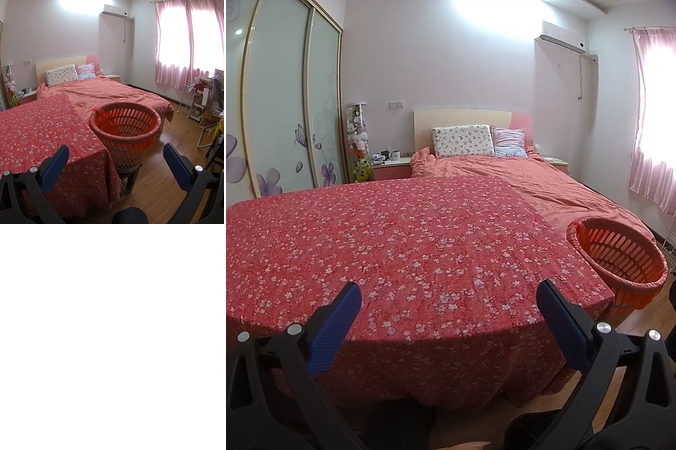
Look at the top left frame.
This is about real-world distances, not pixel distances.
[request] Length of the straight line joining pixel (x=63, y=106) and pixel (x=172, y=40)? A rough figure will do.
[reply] 2.5 meters
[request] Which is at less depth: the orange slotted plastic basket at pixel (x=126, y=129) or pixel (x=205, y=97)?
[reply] The orange slotted plastic basket at pixel (x=126, y=129)
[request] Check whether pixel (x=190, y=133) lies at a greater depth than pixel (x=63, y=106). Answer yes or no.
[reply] Yes
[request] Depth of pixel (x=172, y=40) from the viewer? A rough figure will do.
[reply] 1.8 meters
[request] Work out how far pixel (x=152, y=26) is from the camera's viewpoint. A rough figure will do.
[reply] 2.1 meters
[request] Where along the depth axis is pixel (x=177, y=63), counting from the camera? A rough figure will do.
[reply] 1.9 meters
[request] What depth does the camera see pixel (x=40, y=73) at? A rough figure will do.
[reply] 1.9 meters
